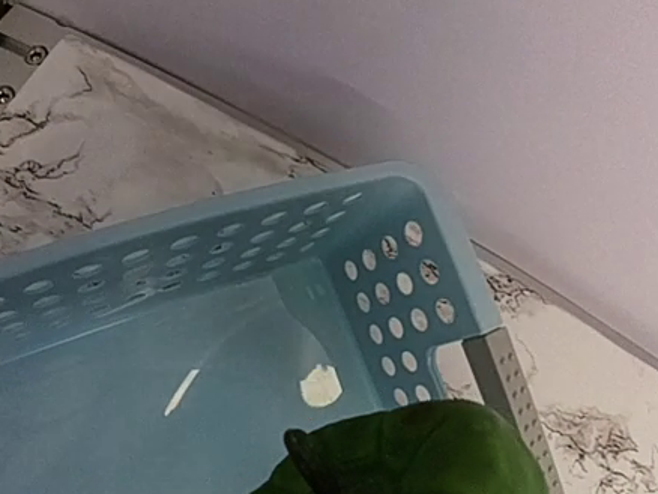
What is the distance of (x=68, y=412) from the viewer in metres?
0.174

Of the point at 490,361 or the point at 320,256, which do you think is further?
the point at 320,256

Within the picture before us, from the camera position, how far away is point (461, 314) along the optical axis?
0.167m

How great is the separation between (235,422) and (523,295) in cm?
18.3

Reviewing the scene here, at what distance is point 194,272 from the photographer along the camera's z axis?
7.08 inches

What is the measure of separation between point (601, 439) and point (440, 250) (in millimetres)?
218

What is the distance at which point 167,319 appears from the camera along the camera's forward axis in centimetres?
20.1

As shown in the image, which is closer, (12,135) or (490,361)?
(490,361)

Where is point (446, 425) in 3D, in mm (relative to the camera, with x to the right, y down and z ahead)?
(21, 32, 86)

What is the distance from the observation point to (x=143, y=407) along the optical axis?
0.612 ft

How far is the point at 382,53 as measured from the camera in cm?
20.1

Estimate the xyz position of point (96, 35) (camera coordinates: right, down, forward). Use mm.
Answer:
(-126, -116, 241)

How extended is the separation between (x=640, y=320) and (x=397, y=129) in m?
0.223

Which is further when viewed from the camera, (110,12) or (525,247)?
(525,247)

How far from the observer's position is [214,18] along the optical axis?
0.212m

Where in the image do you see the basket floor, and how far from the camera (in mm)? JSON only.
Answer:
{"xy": [71, 424], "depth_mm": 173}

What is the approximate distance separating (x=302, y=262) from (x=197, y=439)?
90mm

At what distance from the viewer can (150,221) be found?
5.12 inches
